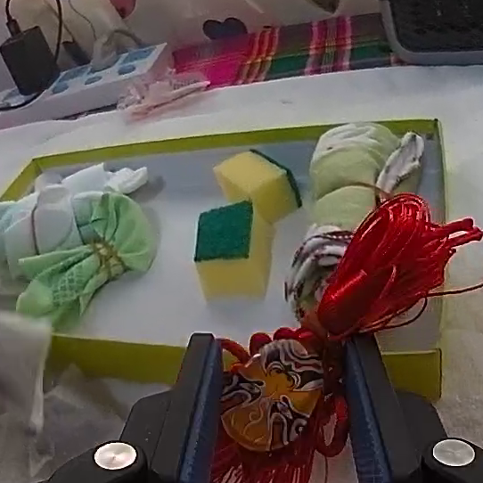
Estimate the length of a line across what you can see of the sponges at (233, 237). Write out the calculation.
Physical size ≈ 4.5 cm
Edges: (233, 201), (233, 296)
Size in the image = 296 - 201 = 95 px
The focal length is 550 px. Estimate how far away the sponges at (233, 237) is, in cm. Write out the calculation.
Distance = focal length × physical size / size in the image = 550 × 4.5 / 95 = 26.1 cm
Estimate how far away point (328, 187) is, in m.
0.242
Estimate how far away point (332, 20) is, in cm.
54.9
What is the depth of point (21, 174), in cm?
35.4
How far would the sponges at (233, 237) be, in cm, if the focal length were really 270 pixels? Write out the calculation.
Distance = focal length × physical size / size in the image = 270 × 4.5 / 95 = 12.8 cm
